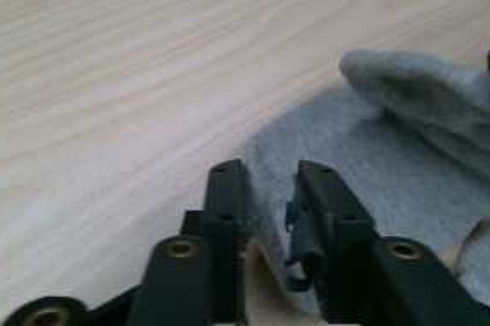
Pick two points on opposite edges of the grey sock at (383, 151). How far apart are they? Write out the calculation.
Real size ~ 7.8 cm
Opposite edges: (340, 88), (448, 244)
Size in pixels = sqrt((448 - 340)**2 + (244 - 88)**2) = 190 px
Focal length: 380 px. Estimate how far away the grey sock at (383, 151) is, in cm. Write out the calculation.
Depth = focal length * real size / size in pixels = 380 * 7.8 / 190 = 15.6 cm
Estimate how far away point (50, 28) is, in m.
0.165
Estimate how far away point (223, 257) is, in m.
0.071
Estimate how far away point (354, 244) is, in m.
0.071
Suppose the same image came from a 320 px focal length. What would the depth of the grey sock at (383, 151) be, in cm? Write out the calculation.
Depth = focal length * real size / size in pixels = 320 * 7.8 / 190 = 13.1 cm
